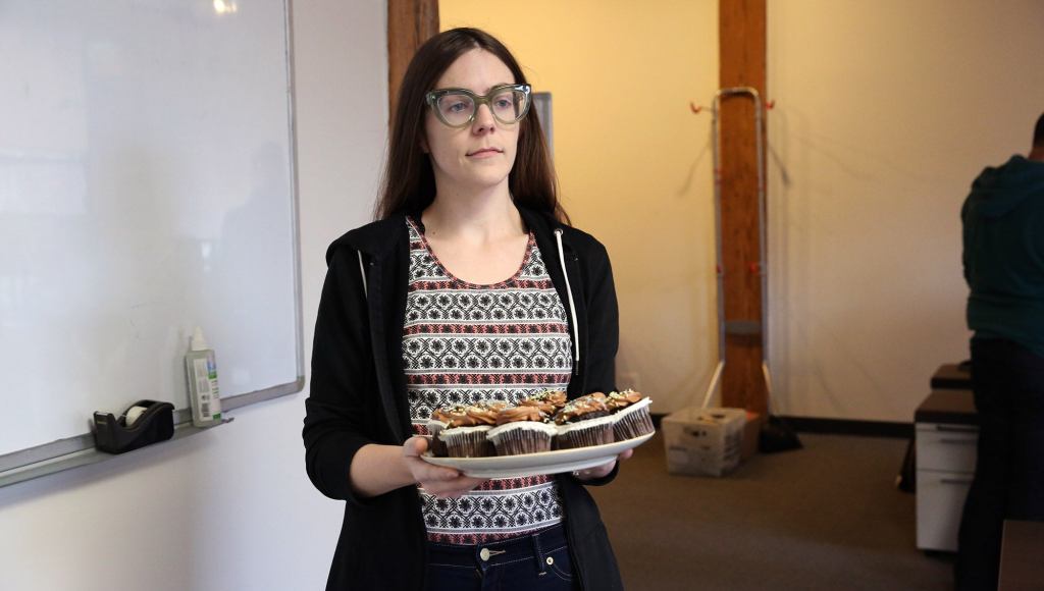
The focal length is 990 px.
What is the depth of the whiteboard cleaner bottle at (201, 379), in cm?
202.1
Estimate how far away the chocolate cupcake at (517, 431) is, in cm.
121.0
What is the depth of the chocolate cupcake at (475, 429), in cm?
119.8
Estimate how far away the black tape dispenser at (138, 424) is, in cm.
180.9
